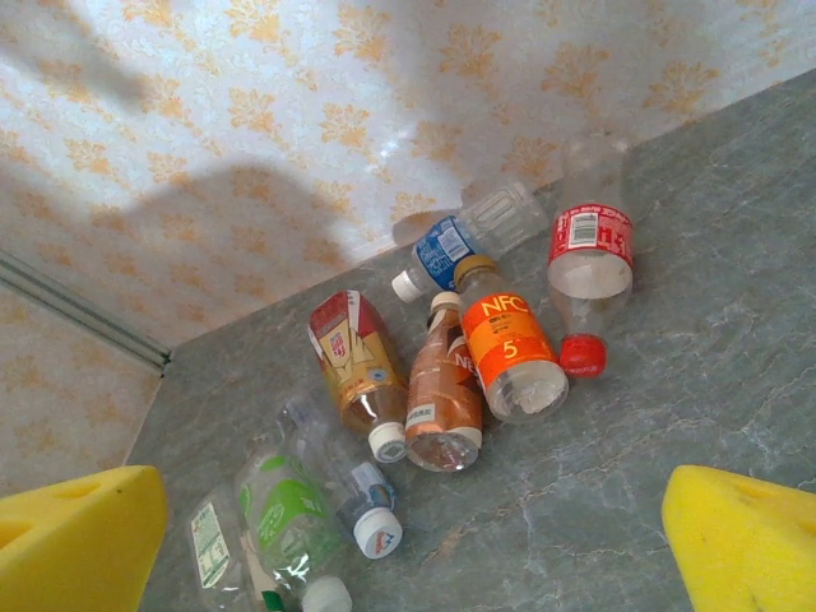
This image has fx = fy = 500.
**Question:** What would you say the width of the red cap is? Roughly is fine. Don't use digits.
**Answer:** Three centimetres.

**Question:** will need to grip the orange-capped bottle at (525, 385), how wide is it
Roughly is fine. Don't use digits.
**Answer:** Five centimetres.

**Question:** Say the depth of the orange juice bottle at (446, 400). Roughly is fine. Don't use digits.
**Answer:** Thirty-six centimetres.

**Question:** Measure how far the orange-label bottle at (505, 337) and the orange-capped bottle at (525, 385) are from each other. Roughly is fine. Don't use digits.
**Answer:** Four centimetres.

